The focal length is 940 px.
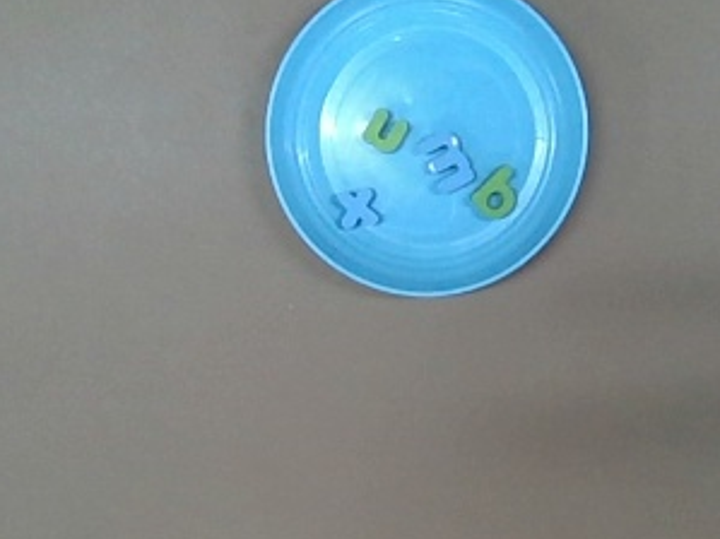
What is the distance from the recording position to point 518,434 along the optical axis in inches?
24.42

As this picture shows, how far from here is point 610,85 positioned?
0.596 meters

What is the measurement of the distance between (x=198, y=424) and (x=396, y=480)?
0.457 feet

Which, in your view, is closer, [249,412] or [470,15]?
[470,15]

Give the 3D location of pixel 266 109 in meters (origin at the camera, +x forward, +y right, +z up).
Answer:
(0.612, -0.060, 0.102)

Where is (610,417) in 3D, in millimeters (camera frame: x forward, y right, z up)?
(615, 168, -100)

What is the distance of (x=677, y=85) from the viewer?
593 mm

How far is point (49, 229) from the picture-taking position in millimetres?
629

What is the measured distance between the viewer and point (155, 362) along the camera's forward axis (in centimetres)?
63.2

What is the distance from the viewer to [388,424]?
2.052ft

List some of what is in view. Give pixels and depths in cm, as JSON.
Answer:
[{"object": "blue plate", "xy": [444, 46], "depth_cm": 59.5}]

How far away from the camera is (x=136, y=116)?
24.33 inches

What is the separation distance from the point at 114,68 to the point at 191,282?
146 mm

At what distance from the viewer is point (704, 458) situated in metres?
0.613

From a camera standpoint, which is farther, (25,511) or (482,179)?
(25,511)

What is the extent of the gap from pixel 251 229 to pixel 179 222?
1.88 inches

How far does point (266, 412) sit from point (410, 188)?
0.586 ft
